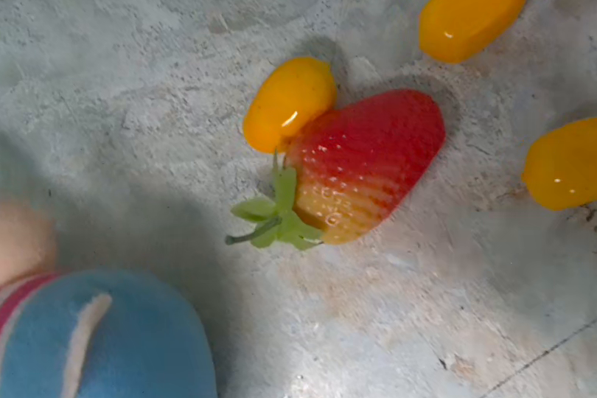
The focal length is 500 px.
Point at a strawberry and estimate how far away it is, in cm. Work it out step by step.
Location: (360, 155)
Edges: (282, 241), (419, 92)
Size in the image = √((419 - 282)² + (241 - 92)²) = 202 px
Physical size ≈ 6.5 cm
Depth = focal length · physical size / size in the image = 500 · 6.5 / 202 = 16.1 cm
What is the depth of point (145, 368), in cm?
15.1
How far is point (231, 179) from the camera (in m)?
0.199
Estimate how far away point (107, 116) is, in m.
0.214
